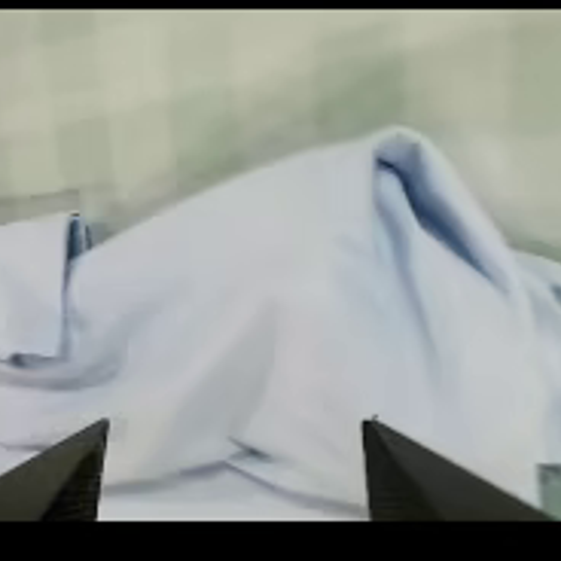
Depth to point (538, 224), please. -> about 277 mm
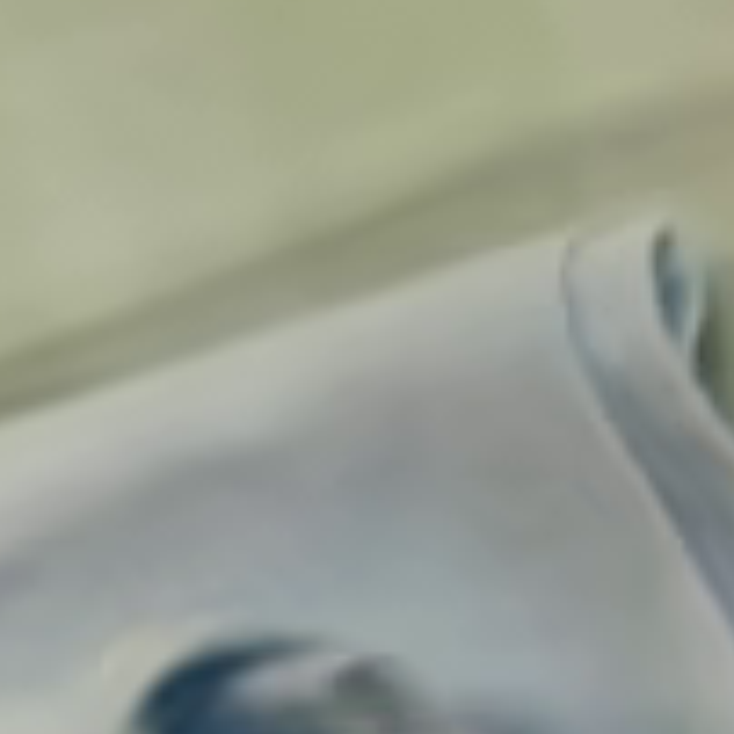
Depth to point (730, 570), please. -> about 169 mm
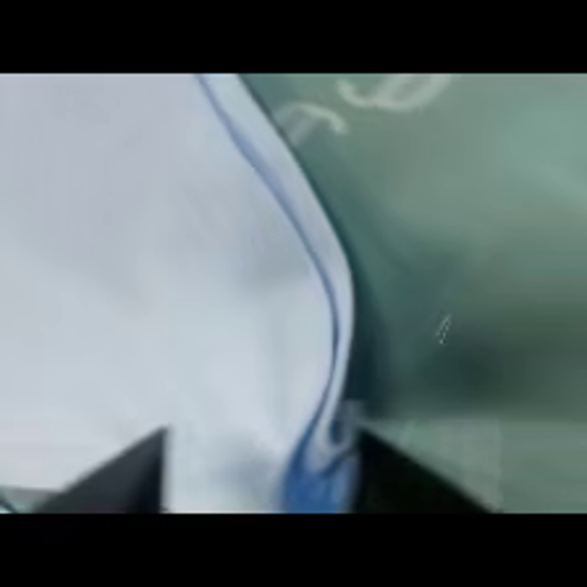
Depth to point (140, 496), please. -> about 163 mm
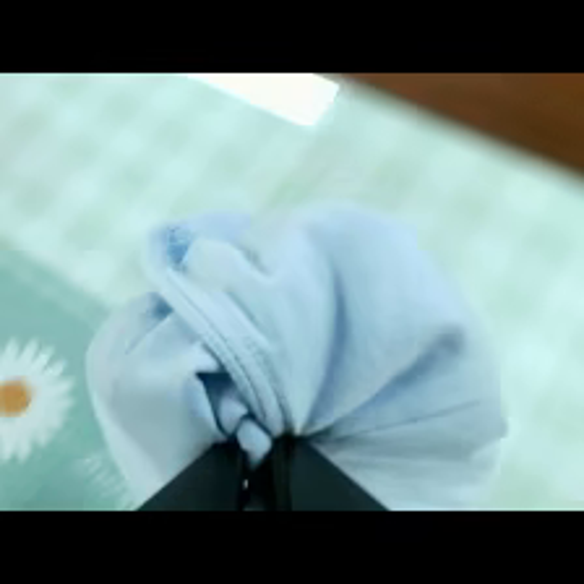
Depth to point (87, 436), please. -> about 551 mm
